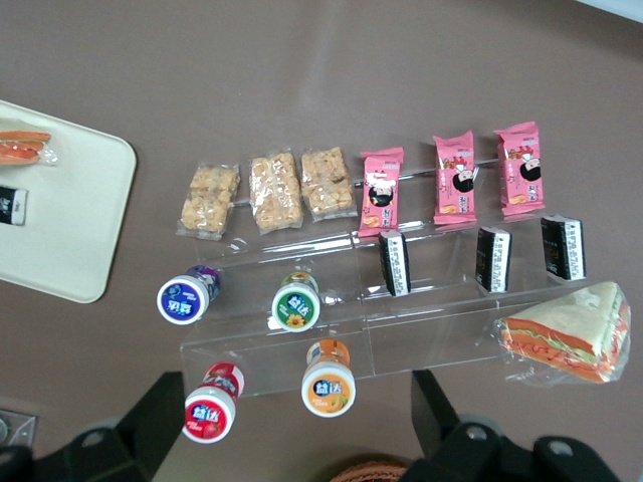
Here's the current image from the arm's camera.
What's the z-distance of point (x=219, y=390) from the camera?

Roughly 40.4 cm

If I drew a straight line from point (x=219, y=390) to point (x=81, y=288), how long would it be?

Roughly 35.0 cm

Find out if point (x=277, y=63) is farther than 70 cm from the camera
True or false?

False

i need the depth for point (x=81, y=288)

Roughly 60.6 cm

what is distance of point (x=563, y=453) to the camera

Roughly 8.7 cm

Please report the distance between the lens and point (x=150, y=76).

Roughly 56.8 cm

